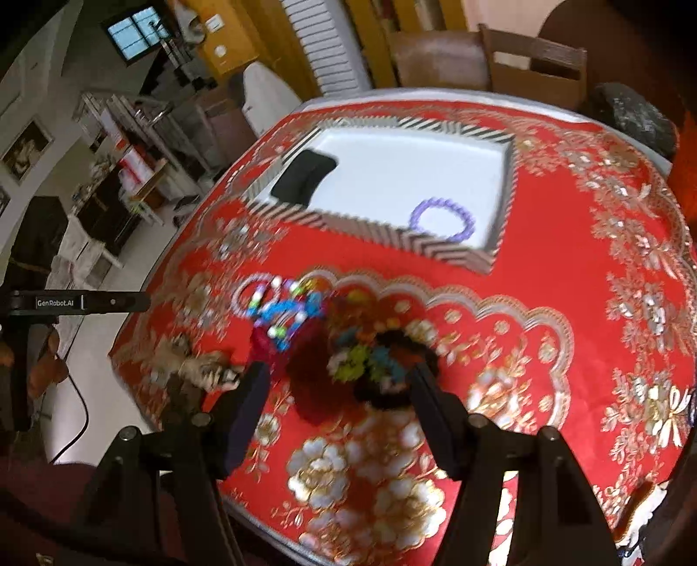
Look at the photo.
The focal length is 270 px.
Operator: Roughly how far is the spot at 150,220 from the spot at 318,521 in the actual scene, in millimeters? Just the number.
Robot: 3292
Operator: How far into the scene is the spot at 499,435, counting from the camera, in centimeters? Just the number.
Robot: 6.3
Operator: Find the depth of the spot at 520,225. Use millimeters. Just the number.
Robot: 230
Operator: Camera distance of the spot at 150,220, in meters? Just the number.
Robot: 2.433
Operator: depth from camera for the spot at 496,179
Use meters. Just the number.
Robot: 0.267
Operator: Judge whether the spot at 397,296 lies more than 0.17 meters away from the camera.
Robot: Yes
